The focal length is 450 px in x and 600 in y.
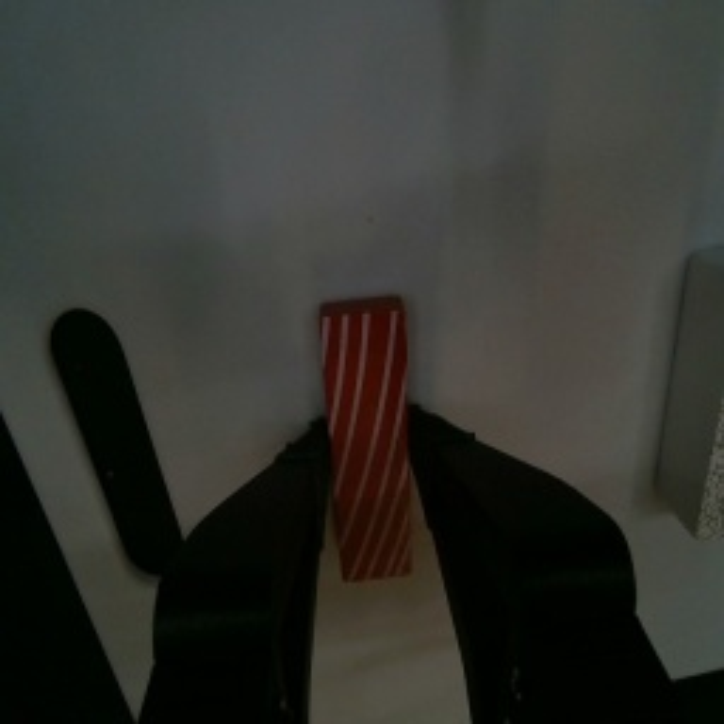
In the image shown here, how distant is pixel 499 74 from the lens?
0.107 metres

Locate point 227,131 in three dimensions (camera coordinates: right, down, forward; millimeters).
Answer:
(-34, -44, 110)

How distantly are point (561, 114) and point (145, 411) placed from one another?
0.131 meters

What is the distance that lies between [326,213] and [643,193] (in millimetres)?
83

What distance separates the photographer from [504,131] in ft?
0.363

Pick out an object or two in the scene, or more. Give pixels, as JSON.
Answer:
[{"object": "salmon", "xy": [369, 425]}]

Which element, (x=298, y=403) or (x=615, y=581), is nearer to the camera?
(x=615, y=581)

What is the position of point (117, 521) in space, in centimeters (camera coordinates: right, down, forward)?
(-8.2, 3.9, 14.6)

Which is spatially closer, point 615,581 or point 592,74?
point 615,581

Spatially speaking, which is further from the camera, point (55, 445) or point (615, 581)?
point (55, 445)

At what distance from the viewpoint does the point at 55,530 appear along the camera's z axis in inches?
5.79

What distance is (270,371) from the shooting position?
0.130 m

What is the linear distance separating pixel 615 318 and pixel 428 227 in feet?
0.191

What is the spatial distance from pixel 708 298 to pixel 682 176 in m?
0.026

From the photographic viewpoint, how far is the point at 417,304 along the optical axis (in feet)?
0.408

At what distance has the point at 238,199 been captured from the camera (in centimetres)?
11.5

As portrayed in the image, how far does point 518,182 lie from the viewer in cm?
11.5

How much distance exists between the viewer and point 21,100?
10.7cm
